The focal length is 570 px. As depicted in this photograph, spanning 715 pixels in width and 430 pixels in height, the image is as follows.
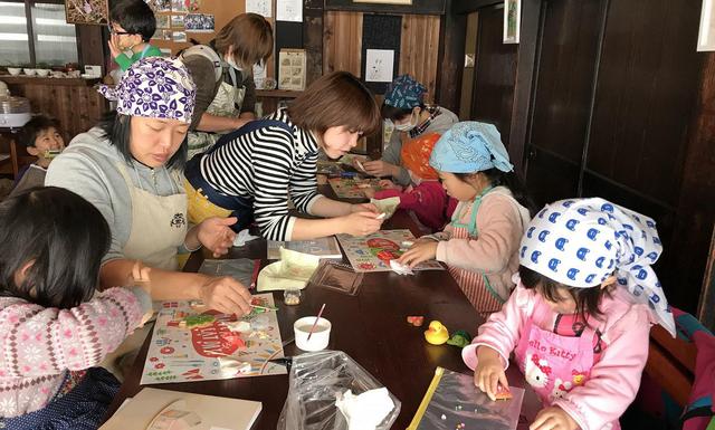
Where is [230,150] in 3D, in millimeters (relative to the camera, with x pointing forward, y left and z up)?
(2293, 506, 259)

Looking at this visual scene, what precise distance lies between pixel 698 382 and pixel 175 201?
1614 millimetres

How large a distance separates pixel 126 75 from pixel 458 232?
1358 millimetres

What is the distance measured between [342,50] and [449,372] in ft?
14.9

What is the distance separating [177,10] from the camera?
17.6 feet

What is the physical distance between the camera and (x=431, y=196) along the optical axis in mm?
3055

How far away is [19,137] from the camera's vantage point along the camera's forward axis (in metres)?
5.27

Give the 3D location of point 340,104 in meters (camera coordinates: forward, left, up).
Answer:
(2.07, 0.06, 0.40)

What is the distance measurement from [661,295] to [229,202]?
1.62 m

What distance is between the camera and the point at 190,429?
1.14 metres

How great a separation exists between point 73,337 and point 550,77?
11.0 ft

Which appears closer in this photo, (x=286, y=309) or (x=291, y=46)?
(x=286, y=309)

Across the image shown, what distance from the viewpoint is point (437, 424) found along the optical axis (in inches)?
47.6

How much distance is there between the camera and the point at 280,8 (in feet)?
17.6

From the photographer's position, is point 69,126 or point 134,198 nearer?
point 134,198

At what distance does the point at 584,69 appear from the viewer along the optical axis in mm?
3256

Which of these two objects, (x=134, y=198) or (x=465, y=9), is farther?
(x=465, y=9)

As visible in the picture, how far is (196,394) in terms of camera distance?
4.12 feet

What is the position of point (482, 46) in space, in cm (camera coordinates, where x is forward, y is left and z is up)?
(487, -106, 143)

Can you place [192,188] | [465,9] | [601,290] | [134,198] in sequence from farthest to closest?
[465,9]
[192,188]
[134,198]
[601,290]

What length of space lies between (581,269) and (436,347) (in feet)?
1.39

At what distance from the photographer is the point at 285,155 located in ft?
7.06

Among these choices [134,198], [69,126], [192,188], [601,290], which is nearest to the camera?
[601,290]
